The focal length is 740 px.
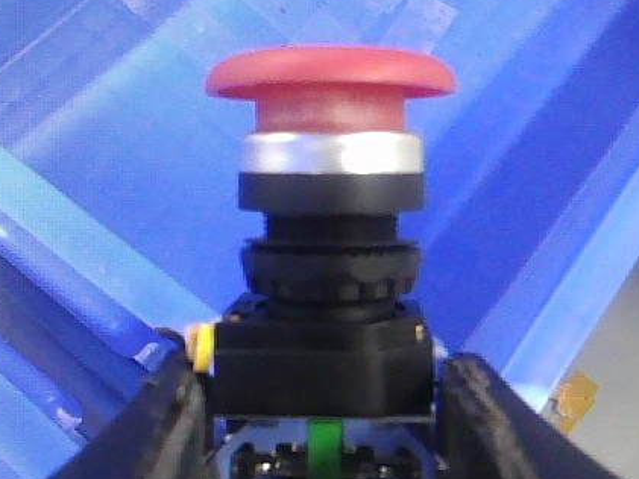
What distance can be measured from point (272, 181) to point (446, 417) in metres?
0.042

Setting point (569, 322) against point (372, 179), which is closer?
point (372, 179)

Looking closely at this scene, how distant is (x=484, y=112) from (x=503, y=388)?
14.29 inches

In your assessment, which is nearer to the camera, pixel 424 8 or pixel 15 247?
pixel 15 247

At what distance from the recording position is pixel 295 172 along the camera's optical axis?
0.346 ft

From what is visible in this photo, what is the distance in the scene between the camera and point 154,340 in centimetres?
21.2

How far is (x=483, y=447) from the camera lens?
3.61 inches

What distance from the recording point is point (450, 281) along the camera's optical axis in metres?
0.400

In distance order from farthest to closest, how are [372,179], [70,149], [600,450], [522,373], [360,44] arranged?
1. [600,450]
2. [360,44]
3. [70,149]
4. [522,373]
5. [372,179]

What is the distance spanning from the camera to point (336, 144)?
0.343ft

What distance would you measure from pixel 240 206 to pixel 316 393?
3.0 cm

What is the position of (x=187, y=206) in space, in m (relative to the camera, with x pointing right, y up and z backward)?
(-0.071, 0.018, -0.400)

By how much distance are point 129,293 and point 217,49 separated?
0.862 feet

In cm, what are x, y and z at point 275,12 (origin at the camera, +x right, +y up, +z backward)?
(-2.7, 13.9, -45.6)

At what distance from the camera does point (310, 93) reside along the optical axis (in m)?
0.105

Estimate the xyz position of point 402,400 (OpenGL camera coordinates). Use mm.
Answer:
(12, -24, -109)

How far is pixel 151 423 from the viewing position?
0.303 feet

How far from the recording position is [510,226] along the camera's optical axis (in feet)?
1.364

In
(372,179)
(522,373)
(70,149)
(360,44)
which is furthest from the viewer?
(360,44)

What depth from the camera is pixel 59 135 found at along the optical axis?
407 mm

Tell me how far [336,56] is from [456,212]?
0.325 meters

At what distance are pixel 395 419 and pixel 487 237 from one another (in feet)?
1.039

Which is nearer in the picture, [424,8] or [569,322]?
[569,322]
